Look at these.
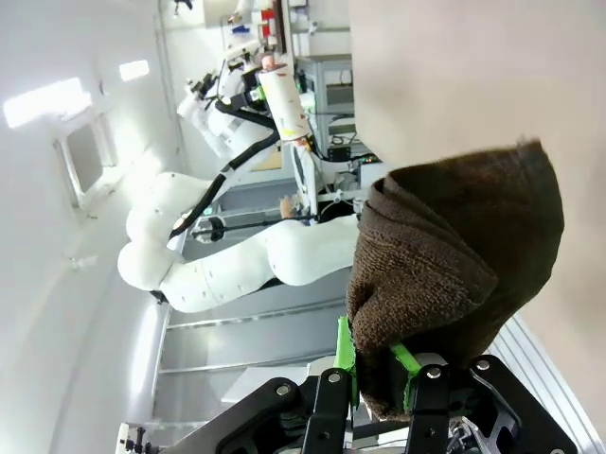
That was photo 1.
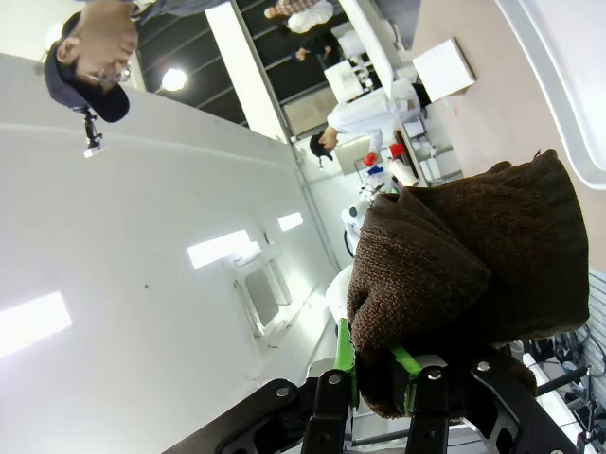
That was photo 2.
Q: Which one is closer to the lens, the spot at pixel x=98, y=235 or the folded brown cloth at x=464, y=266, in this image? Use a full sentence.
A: Of the spot at pixel x=98, y=235 and the folded brown cloth at x=464, y=266, the camera is closer to the folded brown cloth at x=464, y=266.
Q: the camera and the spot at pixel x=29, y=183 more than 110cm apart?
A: yes
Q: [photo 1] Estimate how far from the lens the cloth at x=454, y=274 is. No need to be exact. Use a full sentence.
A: The range from the camera to the cloth at x=454, y=274 is 10cm.
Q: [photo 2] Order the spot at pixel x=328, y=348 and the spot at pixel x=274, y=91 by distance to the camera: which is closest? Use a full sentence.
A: When the spot at pixel x=328, y=348 and the spot at pixel x=274, y=91 are compared by distance to the camera, the closer is the spot at pixel x=328, y=348.
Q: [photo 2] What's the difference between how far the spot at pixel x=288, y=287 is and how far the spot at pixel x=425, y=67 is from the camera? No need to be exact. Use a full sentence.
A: The range offset of the spot at pixel x=288, y=287 beyond the spot at pixel x=425, y=67 is 344cm.
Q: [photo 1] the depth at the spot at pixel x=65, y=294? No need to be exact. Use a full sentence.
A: The z-distance from the camera to the spot at pixel x=65, y=294 is 202cm.
